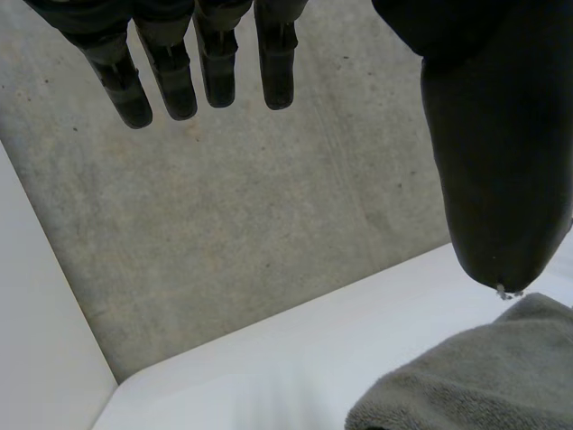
is the spot at [378, 110] closer than 400 millimetres to the camera
(Y/N) N.
How far off is the spot at [115, 125] from whoever took this picture, in mm? Spell it out. Six hundred fifty-three millimetres.
Of the spot at [244, 405] and the spot at [149, 236], which has the smaller depth? The spot at [244, 405].
How far is the spot at [149, 236] from the spot at [147, 62], in mm? Spell it out. Three hundred twenty-one millimetres.
